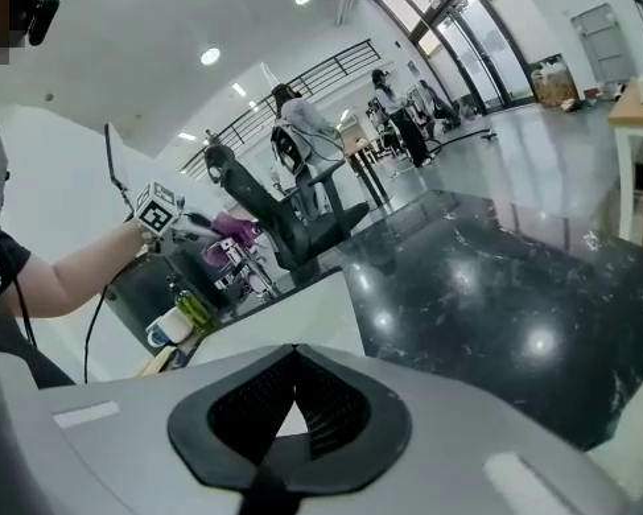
Q: How far away from the viewer does the bottle at pixel (x=190, y=308) sit? Tell me briefly.
A: I'd estimate 0.51 metres.
Q: Depth of the point at (x=155, y=103) from the viewer? Tell me briefly.
A: 2.97 metres, roughly.
Q: What's the distance to the point at (x=197, y=259) from the camera position? Tell me briefly.
A: 1.73 metres.
Q: I'd like the distance from the camera to the point at (x=168, y=85). Tell me briefly.
A: About 2.85 metres from the camera.
Q: Can you tell how far the point at (x=180, y=328) is from the camera? Tell me briefly.
A: About 0.52 metres from the camera.
Q: I want to know how far the point at (x=301, y=259) is from the camera. Tell me briefly.
A: 1.02 metres or so.
